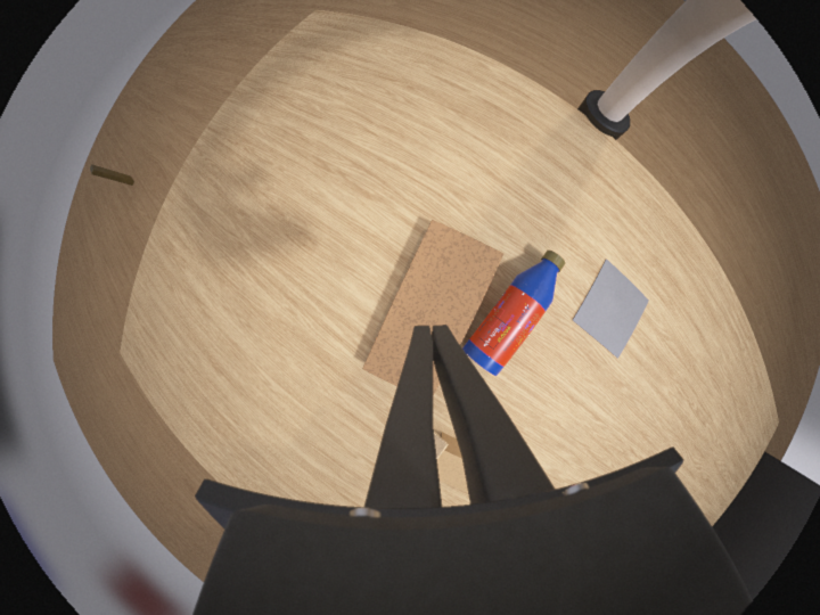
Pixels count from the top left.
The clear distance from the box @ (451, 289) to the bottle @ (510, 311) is 0.5 centimeters.
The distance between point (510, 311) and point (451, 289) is 7.6 centimeters.
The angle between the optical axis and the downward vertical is 8°.
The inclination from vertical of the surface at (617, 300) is 90°.
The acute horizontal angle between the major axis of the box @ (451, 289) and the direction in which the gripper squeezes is 63°.
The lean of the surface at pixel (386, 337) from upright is 90°.
